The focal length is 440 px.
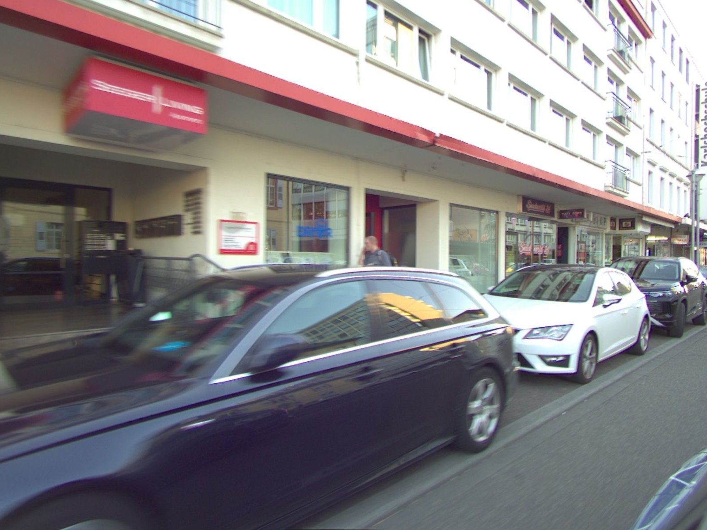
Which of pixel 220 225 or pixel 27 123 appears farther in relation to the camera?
pixel 220 225

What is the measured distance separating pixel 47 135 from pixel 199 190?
82.3 inches

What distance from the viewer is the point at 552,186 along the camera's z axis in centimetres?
1253

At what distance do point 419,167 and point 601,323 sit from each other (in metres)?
5.21

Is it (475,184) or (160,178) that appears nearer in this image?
(160,178)

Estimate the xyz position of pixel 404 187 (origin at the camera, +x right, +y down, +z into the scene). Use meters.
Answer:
(1.10, -1.64, 9.62)

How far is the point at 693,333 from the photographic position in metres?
9.72

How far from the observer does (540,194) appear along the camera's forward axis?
14099mm

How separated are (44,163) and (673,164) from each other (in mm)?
32360

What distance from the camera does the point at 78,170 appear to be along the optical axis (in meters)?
8.26

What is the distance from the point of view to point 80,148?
5.32 m

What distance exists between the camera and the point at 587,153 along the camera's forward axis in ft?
59.3

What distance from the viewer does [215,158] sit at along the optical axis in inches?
255

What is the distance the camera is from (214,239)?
6.48m

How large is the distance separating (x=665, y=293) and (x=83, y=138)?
10.5 meters

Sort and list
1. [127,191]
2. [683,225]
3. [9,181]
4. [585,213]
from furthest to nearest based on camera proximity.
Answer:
[683,225] > [585,213] > [127,191] > [9,181]

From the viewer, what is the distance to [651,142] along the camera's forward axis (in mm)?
24246

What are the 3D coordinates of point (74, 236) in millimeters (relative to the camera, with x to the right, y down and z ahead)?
(-5448, -528, 8267)

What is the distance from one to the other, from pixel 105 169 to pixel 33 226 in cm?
639

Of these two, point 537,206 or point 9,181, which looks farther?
point 537,206

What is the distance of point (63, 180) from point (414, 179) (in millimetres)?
7110

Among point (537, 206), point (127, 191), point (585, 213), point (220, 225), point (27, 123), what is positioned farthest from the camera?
point (585, 213)

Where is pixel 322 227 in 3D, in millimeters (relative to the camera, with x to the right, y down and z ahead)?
(-581, -676, 8096)
